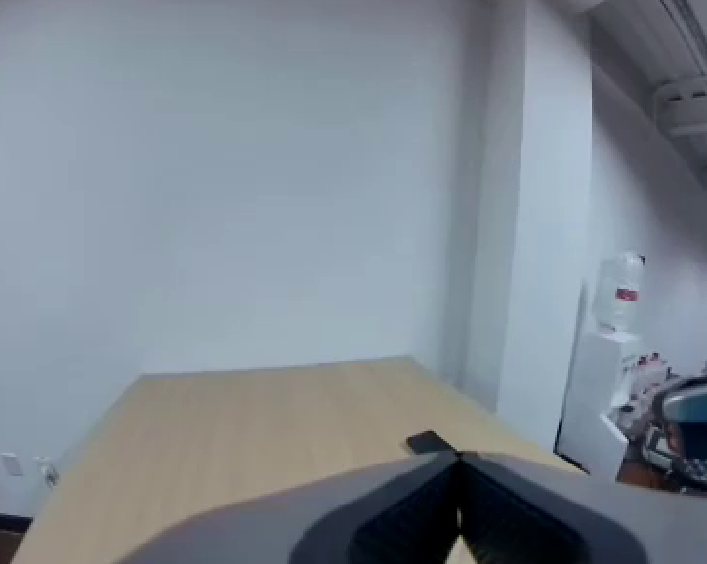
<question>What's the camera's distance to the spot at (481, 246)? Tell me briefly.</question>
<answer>It's about 118.0 cm away.</answer>
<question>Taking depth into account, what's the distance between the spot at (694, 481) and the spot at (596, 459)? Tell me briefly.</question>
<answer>approx 53.9 cm</answer>
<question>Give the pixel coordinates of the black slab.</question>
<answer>(428, 443)</answer>
